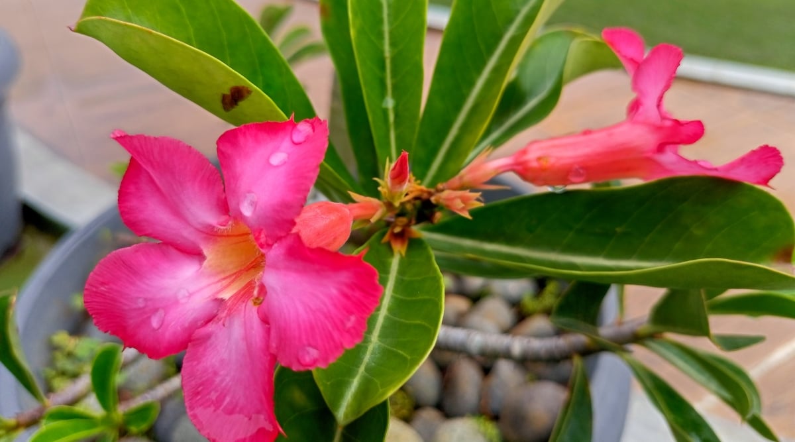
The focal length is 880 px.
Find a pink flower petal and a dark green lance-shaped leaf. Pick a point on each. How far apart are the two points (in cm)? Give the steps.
Pink flower petal: pixel (150, 297), depth ≈ 19.3 cm
Dark green lance-shaped leaf: pixel (388, 332), depth ≈ 21.5 cm
Offset in the image plane ≈ 5.3 cm
Depth offset = 21.5 - 19.3 = 2.2 cm
Distance = sqrt(offset in the image plane^2 + depth offset^2) = sqrt(5.3^2 + 2.2^2) = 5.7 cm
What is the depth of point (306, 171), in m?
0.18
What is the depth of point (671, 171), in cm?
23.1
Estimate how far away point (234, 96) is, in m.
0.21
